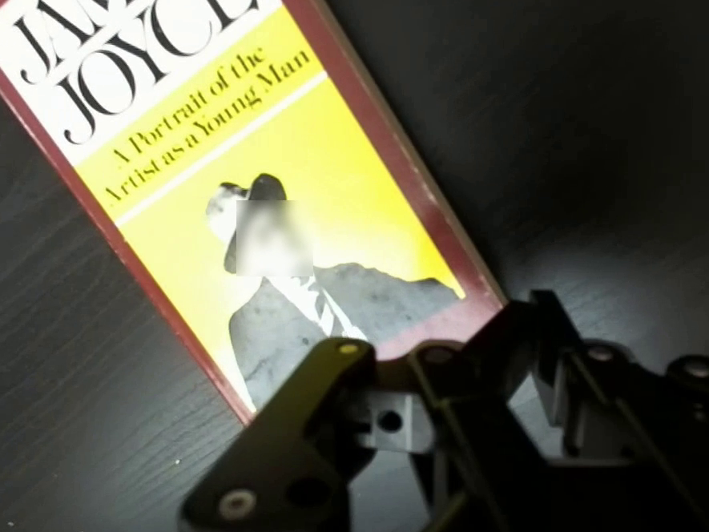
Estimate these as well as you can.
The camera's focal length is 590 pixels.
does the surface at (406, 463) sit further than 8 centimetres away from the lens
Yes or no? yes
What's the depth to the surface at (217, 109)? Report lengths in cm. about 20.0 centimetres
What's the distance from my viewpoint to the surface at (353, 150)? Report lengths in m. about 0.193 metres
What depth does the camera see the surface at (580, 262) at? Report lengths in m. about 0.189 metres
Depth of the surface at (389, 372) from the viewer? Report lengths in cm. about 12.0 centimetres
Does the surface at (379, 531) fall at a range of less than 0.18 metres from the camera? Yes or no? yes
